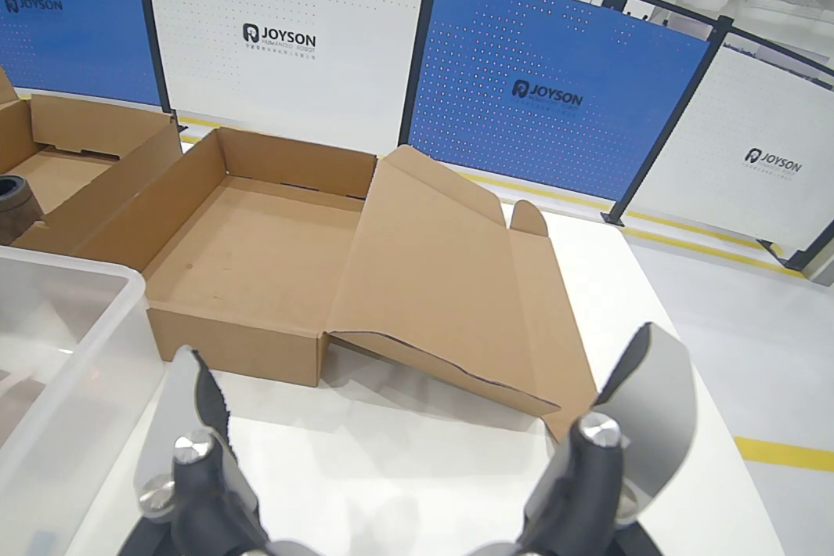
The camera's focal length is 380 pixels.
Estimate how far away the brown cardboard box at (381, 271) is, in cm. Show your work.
Real span ≈ 48.0 cm
Opposite edges: (112, 217), (570, 310)
Span in the image = √((570 − 112)² + (310 − 217)²) = 467 px
Depth = focal length × real span ÷ span in the image = 380 × 48.0 ÷ 467 = 39.1 cm
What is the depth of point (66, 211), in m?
0.332
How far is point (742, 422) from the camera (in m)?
1.377
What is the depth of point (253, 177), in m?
0.514
